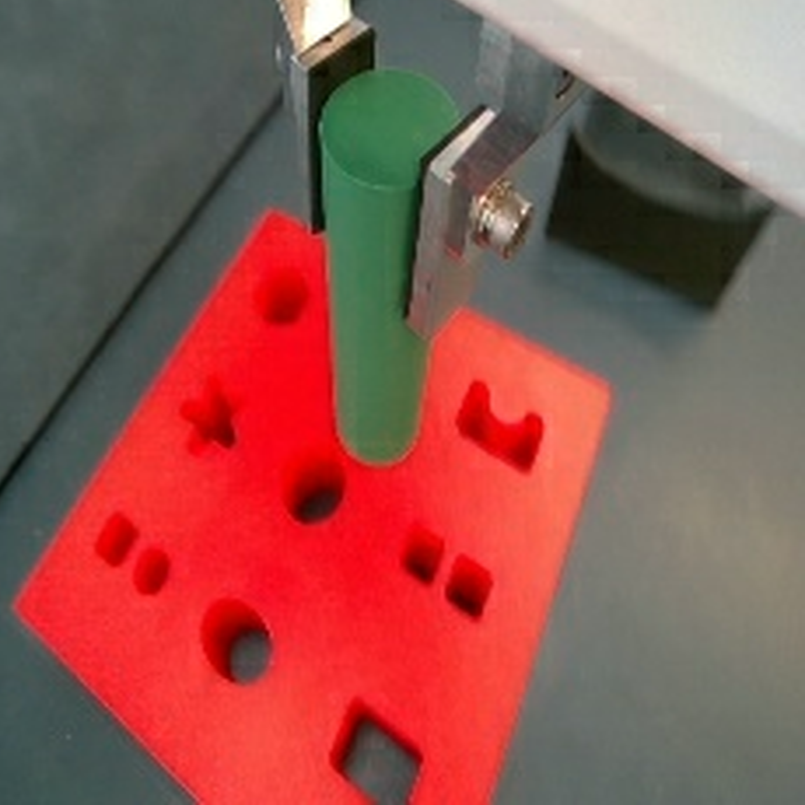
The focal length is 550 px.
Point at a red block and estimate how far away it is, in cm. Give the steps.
Location: (411, 600)
Opposite edges: (117, 445), (532, 656)
Apparent size = sqrt((532 - 117)^2 + (656 - 445)^2) = 466 px
Actual size: about 22.8 cm
Depth = focal length * actual size / apparent size = 550 * 22.8 / 466 = 26.9 cm
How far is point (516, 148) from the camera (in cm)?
10.8
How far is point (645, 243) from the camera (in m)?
0.363
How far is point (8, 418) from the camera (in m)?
0.358
